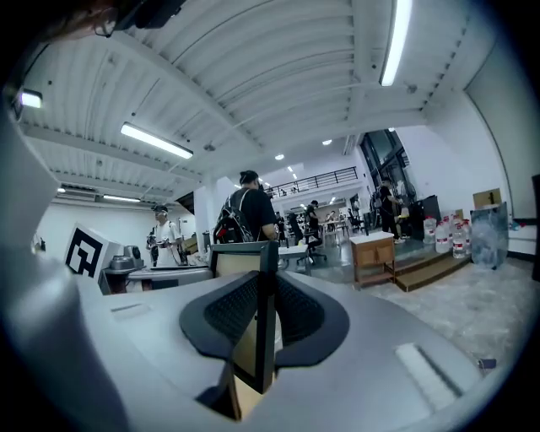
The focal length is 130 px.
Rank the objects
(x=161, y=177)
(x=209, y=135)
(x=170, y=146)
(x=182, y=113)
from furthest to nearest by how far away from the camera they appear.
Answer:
(x=161, y=177) → (x=209, y=135) → (x=170, y=146) → (x=182, y=113)

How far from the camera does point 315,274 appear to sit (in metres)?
2.139

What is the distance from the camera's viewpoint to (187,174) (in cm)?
296.6

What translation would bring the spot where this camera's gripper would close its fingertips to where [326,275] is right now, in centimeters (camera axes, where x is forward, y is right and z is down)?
(195.6, 105.6, 107.8)

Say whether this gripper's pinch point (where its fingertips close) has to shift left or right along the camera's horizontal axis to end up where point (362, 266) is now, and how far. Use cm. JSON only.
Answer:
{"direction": "right", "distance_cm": 136.5}

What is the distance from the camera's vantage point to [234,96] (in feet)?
4.368

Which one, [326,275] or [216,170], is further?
[216,170]

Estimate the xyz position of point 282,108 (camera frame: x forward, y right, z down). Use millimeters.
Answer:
(1616, 202, -1589)

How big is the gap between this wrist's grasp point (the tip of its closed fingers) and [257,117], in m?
2.333

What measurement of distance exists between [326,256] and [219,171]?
323.1 centimetres

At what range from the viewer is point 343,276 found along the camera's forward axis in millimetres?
1949

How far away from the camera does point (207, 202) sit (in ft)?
10.260

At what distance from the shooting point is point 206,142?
6.905 feet

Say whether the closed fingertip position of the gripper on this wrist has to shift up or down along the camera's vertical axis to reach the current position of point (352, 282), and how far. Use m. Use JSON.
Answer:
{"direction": "down", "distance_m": 1.153}

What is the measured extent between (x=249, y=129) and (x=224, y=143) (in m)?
0.606

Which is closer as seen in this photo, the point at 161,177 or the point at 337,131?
the point at 337,131

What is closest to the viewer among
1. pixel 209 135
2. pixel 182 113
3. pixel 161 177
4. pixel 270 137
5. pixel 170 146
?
pixel 182 113

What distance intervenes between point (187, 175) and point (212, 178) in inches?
26.02

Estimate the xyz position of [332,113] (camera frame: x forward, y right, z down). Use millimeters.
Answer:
(1786, 1115, -1763)

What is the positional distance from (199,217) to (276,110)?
3447 mm

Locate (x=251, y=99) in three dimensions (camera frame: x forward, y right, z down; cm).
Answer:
(141.7, -23.6, -158.0)

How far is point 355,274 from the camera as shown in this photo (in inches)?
72.30

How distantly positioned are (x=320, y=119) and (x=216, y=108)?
5.795 ft

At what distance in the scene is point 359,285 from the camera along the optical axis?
1.660m

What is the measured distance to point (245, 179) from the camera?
3.886 ft

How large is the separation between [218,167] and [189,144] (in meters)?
1.069

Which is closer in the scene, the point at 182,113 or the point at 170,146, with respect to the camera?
the point at 182,113
